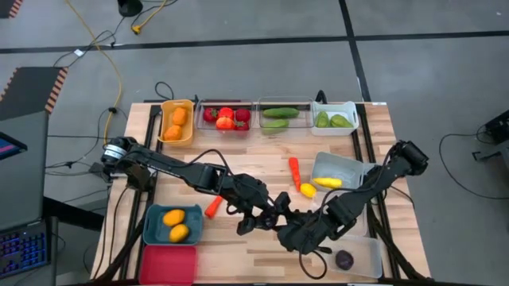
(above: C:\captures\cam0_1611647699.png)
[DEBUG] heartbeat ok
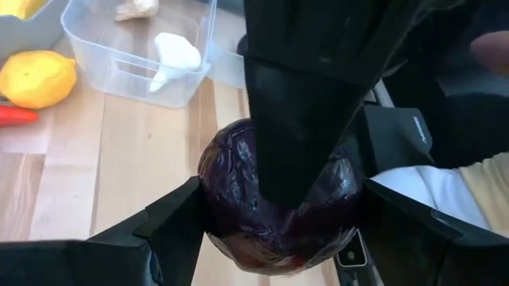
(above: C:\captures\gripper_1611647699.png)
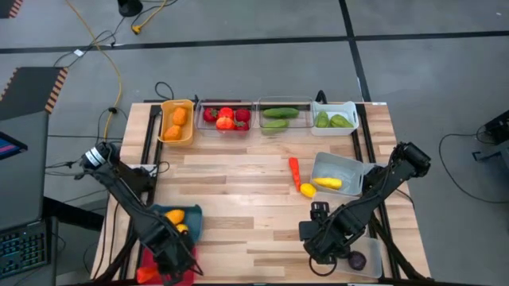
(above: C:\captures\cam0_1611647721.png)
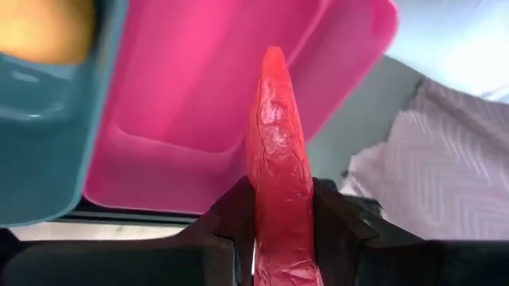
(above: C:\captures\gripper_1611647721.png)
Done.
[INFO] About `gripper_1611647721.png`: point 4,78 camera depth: 16 cm.
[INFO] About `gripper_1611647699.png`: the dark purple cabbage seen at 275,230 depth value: 8 cm.
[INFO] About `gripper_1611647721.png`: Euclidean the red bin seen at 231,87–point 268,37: 5 cm.
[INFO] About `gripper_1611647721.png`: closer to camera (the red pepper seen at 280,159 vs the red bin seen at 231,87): The red pepper.
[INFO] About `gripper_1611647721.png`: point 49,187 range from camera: 16 cm.
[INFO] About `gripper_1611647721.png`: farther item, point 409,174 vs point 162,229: Point 409,174.
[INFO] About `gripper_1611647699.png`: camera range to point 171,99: 33 cm.
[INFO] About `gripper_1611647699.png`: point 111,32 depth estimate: 34 cm.
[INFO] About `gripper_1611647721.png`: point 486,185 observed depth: 131 cm.
